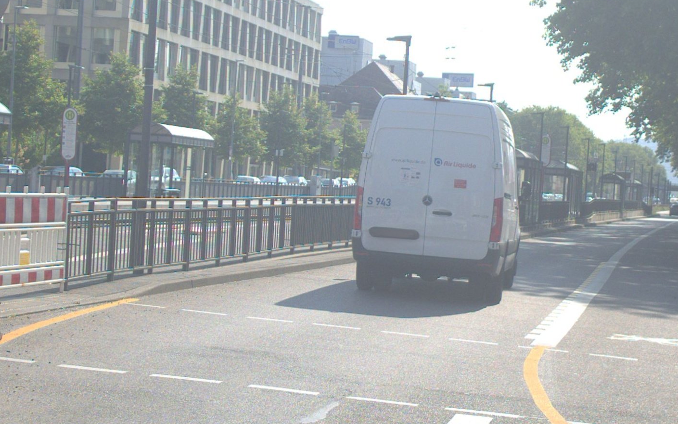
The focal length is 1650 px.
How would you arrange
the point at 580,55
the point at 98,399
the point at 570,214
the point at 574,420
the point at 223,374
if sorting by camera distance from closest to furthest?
the point at 98,399 < the point at 574,420 < the point at 223,374 < the point at 580,55 < the point at 570,214

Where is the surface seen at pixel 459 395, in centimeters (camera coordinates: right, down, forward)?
(87, 131, 1187)

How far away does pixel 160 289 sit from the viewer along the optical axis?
59.9 feet

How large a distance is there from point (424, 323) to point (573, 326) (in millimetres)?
2322

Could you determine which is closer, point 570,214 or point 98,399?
point 98,399

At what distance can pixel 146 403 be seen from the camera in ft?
33.6

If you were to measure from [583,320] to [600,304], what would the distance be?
3061 mm

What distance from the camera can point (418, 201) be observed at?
68.4ft

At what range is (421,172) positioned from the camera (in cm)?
2089

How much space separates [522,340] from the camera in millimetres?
17044

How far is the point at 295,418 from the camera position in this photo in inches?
398

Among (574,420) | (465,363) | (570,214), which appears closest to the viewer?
(574,420)

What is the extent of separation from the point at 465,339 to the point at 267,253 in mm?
9851

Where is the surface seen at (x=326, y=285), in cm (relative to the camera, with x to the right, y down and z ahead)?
(-17, 97, 2185)

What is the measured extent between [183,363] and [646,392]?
371 centimetres

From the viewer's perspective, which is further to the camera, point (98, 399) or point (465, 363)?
point (465, 363)

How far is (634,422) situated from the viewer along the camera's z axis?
11.4 metres

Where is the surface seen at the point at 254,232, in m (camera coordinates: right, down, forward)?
(-1.24, 0.29, 24.15)

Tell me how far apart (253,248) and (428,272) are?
3.29 meters

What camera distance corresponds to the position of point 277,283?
2145 cm

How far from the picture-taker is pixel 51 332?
1358 centimetres

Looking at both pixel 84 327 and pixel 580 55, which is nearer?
pixel 84 327

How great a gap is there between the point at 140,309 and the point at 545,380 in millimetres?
4669
